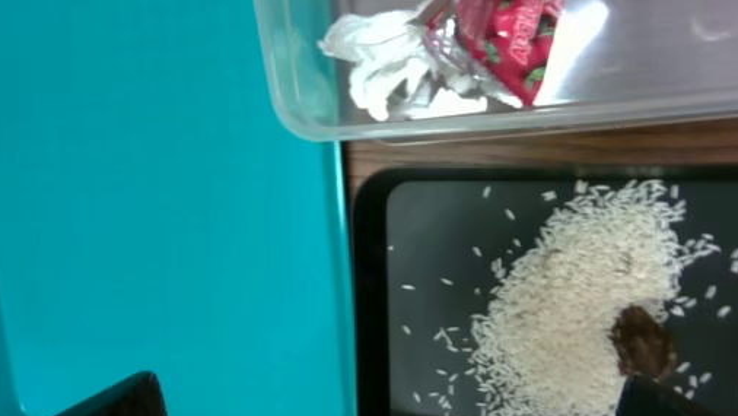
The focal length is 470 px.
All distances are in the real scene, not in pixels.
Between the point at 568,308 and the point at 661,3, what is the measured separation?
167 mm

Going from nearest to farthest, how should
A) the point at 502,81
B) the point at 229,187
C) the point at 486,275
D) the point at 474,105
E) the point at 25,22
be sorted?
the point at 502,81, the point at 474,105, the point at 486,275, the point at 229,187, the point at 25,22

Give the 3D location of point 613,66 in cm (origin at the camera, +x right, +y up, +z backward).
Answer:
(13.0, 7.5, -24.7)

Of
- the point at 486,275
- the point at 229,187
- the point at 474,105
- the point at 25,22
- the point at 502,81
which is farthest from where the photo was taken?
the point at 25,22

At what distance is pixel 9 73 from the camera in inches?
13.65

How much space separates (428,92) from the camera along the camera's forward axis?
250mm

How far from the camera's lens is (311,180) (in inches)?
11.73

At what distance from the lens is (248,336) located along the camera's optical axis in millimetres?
321

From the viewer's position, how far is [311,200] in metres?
0.30

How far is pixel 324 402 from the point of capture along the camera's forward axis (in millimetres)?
312

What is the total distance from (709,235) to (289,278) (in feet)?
0.80

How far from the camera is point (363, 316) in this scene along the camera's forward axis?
274mm

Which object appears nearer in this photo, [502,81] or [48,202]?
[502,81]

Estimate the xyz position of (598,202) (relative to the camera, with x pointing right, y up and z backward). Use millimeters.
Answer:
(127, 3, -256)

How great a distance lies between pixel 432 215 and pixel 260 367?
15.8 centimetres

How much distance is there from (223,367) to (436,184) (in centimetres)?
19.4

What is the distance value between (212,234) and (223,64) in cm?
10.9

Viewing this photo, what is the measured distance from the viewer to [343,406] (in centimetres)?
30.8

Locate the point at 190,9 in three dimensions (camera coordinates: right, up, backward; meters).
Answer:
(-0.113, 0.125, -0.307)

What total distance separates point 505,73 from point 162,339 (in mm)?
288

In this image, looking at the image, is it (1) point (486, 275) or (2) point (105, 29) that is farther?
(2) point (105, 29)

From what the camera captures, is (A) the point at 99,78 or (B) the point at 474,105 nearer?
(B) the point at 474,105

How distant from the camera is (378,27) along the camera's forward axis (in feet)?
0.74
